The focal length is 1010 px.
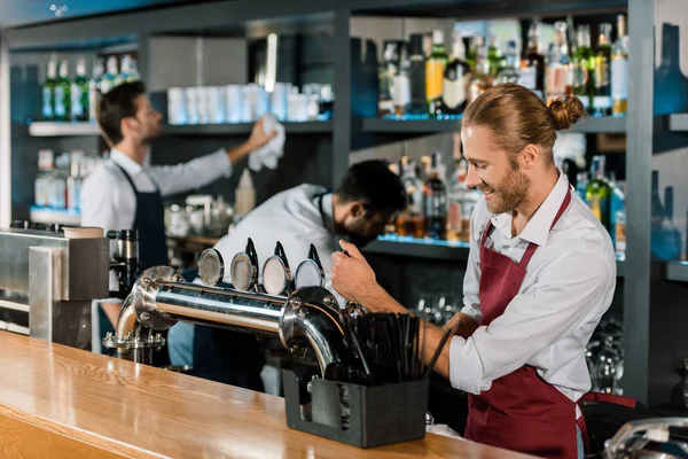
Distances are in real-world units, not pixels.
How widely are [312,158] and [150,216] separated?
875mm

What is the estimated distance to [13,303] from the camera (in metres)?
2.52

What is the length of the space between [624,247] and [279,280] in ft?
5.17

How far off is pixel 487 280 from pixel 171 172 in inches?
99.9

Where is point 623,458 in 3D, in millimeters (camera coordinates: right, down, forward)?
(346, 283, 1257)

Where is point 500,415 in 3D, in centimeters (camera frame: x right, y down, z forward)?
(33, 39, 214)

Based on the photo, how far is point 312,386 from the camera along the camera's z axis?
60.0 inches

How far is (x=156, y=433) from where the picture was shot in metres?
1.59

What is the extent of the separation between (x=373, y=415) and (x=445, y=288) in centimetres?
258

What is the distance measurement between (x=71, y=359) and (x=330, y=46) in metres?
2.75

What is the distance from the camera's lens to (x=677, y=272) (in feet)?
9.50

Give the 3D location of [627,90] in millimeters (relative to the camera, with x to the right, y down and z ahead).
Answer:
(833, -409, 2977)

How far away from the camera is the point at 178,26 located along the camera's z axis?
448 centimetres

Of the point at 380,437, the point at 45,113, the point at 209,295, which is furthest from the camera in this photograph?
the point at 45,113

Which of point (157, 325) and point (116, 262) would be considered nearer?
point (157, 325)

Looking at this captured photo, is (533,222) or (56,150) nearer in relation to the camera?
(533,222)

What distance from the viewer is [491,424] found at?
2156 mm

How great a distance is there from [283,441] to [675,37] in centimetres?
195

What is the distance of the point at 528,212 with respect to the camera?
6.99 ft

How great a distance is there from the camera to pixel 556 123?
211 cm

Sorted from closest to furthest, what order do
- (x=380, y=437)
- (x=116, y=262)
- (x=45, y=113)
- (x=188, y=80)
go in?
1. (x=380, y=437)
2. (x=116, y=262)
3. (x=188, y=80)
4. (x=45, y=113)

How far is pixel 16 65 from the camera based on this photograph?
18.7 ft

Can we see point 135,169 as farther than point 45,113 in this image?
No
